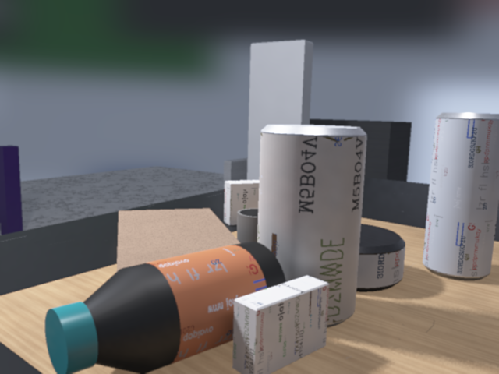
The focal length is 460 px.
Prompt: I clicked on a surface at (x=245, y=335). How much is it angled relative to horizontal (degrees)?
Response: around 90 deg

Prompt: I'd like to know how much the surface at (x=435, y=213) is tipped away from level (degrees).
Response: around 90 deg

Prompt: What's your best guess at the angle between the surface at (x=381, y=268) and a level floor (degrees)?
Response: around 90 deg

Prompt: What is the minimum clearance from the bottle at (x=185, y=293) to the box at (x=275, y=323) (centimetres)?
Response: around 0.4 cm

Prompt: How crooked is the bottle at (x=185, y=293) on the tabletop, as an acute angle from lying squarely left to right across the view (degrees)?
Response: around 41 deg

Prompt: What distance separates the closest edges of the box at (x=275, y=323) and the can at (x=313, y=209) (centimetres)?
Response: around 0.6 cm

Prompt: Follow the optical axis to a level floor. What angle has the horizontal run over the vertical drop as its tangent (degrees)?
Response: around 81 deg

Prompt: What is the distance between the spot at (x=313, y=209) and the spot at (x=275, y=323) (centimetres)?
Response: around 7.0 cm

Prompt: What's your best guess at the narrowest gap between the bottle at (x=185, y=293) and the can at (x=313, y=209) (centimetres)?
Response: around 0.8 cm

